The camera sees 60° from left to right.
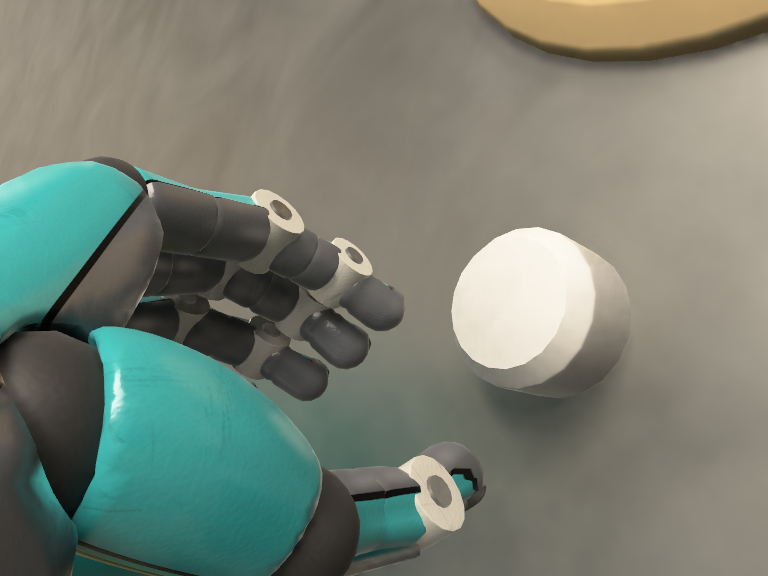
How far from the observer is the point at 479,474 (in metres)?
0.10

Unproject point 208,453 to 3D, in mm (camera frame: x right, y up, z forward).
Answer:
(-15, -15, 58)

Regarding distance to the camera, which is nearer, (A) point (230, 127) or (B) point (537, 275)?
(B) point (537, 275)

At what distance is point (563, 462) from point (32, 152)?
0.40 meters

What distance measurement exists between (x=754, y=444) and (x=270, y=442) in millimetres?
78

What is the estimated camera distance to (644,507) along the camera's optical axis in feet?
0.36

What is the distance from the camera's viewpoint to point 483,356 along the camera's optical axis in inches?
4.61

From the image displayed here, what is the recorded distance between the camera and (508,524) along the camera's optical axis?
12.6 centimetres

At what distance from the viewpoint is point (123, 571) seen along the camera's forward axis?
6.80 inches

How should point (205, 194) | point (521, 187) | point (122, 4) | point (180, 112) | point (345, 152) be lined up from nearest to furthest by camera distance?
point (205, 194)
point (521, 187)
point (345, 152)
point (180, 112)
point (122, 4)

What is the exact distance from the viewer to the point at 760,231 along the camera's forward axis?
0.11 meters

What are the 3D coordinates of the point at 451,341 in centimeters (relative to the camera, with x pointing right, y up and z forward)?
(1.5, -1.2, 14.6)

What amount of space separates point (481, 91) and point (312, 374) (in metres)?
0.08

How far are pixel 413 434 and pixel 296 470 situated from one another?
3.35 inches

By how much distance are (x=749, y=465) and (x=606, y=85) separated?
7.6 cm

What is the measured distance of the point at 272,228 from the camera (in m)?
0.11

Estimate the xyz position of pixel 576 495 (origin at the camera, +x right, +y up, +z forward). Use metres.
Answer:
(0.035, -0.037, 0.118)

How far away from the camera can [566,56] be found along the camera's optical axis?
14.2 centimetres

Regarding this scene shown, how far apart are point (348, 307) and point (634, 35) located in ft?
0.25

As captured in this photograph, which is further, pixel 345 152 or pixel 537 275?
pixel 345 152

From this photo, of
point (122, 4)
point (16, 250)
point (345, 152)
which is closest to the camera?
point (16, 250)

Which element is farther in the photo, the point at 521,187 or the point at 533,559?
the point at 521,187

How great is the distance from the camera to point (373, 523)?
0.08 metres
